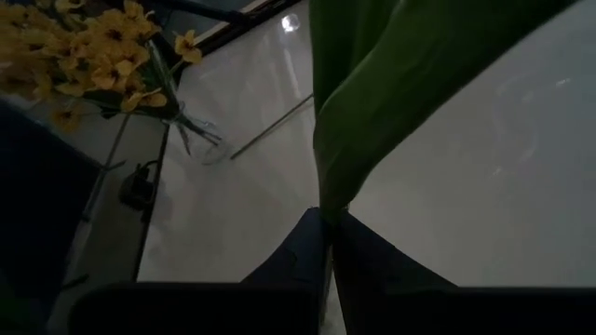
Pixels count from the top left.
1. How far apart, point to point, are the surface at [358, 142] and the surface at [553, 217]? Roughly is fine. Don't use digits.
Ten inches.
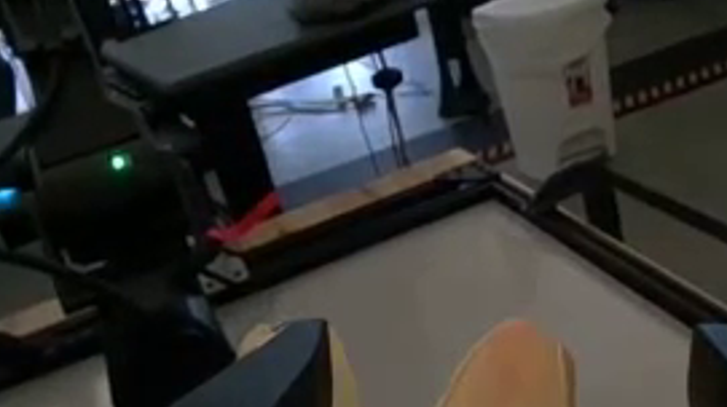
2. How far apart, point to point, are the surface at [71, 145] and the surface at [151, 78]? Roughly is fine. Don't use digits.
Thirty-six inches.
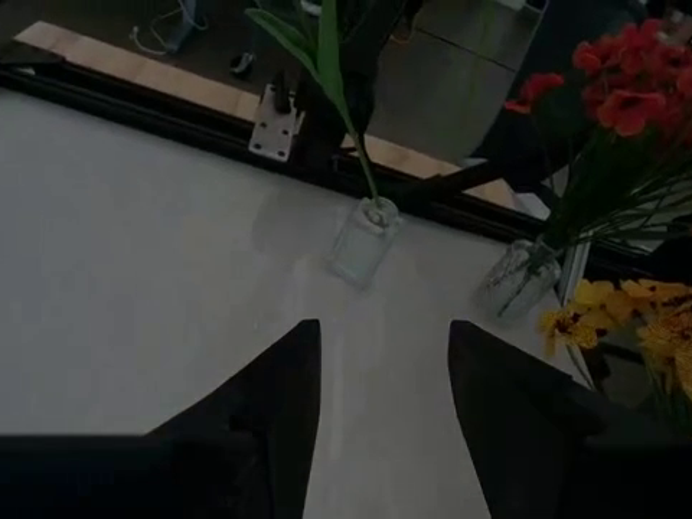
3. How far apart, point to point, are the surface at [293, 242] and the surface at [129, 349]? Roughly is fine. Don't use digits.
Eight inches.
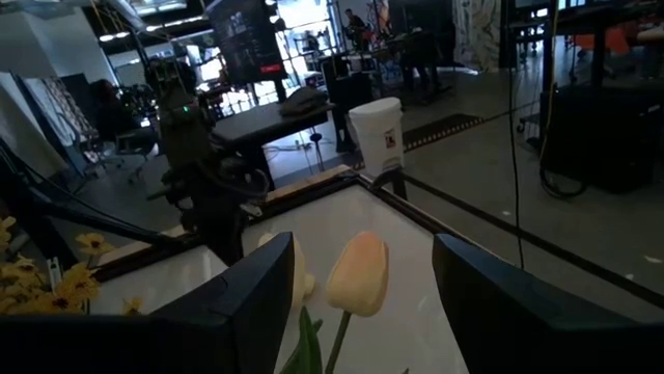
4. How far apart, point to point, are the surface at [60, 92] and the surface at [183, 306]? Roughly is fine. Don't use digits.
Two hundred twenty-eight inches.
